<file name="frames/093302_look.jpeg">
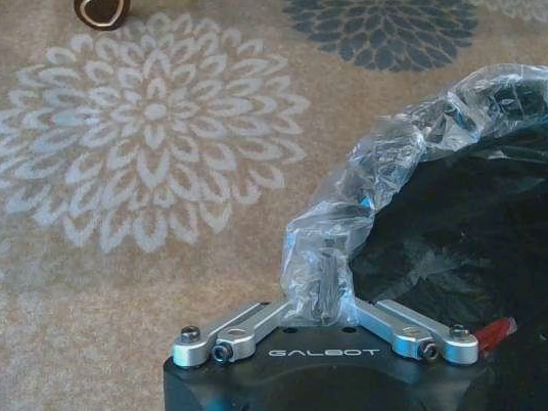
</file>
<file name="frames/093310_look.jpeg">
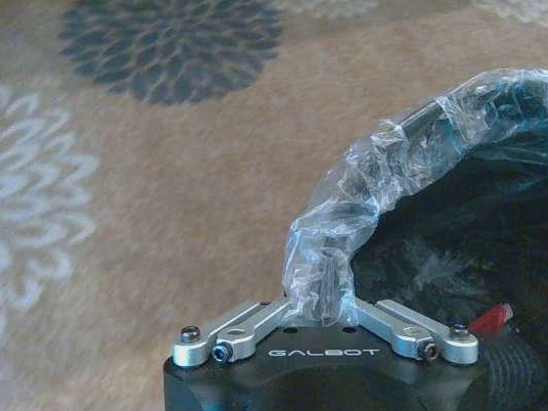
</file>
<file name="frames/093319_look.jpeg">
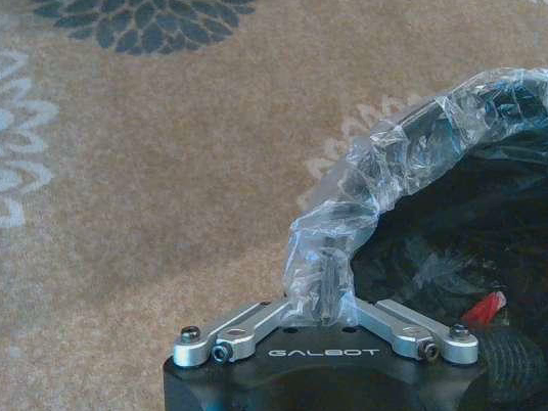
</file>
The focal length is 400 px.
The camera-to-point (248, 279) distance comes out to 18.6 inches.
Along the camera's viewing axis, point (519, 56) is 28.5 inches out.
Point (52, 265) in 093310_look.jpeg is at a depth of 19.4 inches.
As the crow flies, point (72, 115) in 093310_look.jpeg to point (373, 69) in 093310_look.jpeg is 19.6 inches.
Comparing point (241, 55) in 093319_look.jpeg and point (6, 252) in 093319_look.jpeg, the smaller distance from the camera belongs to point (6, 252) in 093319_look.jpeg.
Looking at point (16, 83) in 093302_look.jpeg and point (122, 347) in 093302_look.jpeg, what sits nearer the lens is point (122, 347) in 093302_look.jpeg.
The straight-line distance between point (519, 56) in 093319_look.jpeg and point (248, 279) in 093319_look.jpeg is 25.9 inches.
